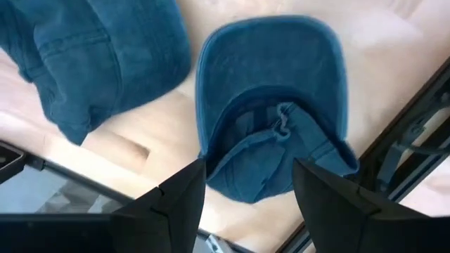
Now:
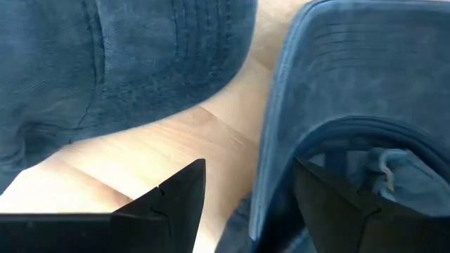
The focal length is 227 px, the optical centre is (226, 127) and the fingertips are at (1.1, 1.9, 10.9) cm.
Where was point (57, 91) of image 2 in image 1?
[101, 90]
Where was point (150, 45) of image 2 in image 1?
[141, 62]
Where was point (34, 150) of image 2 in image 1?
[94, 120]
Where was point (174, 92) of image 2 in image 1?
[158, 84]
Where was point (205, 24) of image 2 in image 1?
[165, 48]
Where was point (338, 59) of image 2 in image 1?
[245, 54]
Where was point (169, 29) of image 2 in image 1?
[147, 53]
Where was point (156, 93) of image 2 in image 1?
[148, 86]
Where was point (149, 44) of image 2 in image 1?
[140, 62]
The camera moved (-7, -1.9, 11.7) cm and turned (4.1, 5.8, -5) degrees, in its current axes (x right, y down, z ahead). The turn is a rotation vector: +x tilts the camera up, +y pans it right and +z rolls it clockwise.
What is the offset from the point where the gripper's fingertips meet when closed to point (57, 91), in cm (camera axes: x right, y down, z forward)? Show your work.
In image 1: (101, 90)
Lens distortion: small
With the camera's turn undone = (101, 90) rotated by (-4.1, -5.8, 5) degrees = (74, 92)
Shift in x = 74 - 57 = 17 px
Pixels from centre = 74 - 226 = -152 px
Depth = (focal length * move right - pixels from centre * move ahead) / shift = (227 * (-7) - (-152) * 11.7) / 17 = (-1589 - (-1778.4)) / 17 = 189.4 / 17 = 11.1 cm
Right of the camera ≈ -8.4 cm
Down from the camera ≈ -1.8 cm
From the fingertips = (right, down, depth) - fingertips = (-8.4, -1.8, 11.1) - (1.1, 1.9, 10.9) = (-9.5, -3.7, 0.2) cm
Between the fingers? no
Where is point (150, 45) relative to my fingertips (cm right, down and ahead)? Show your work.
In image 1: (141, 62)
Lens distortion: small
With the camera's turn undone = (141, 62) rotated by (-4.1, -5.8, 5) degrees = (121, 69)
Shift in x = 121 - 150 = -29 px
Pixels from centre = 121 - 226 = -105 px
Depth = (focal length * move right - pixels from centre * move ahead) / shift = (227 * (-7) - (-105) * 11.7) / (-29) = (-1589 - (-1228.5)) / (-29) = -360.5 / (-29) = 12.4 cm
Right of the camera = (x - centre x) * depth / focal length = (150 - 226) * 12.4 / 227 = -4.2 cm
Down from the camera = (y - centre y) * depth / focal length = (45 - 127) * 12.4 / 227 = -4.5 cm
From the fingertips = (right, down, depth) - fingertips = (-4.2, -4.5, 12.4) - (1.1, 1.9, 10.9) = (-5.3, -6.4, 1.5) cm
Between the fingers? no
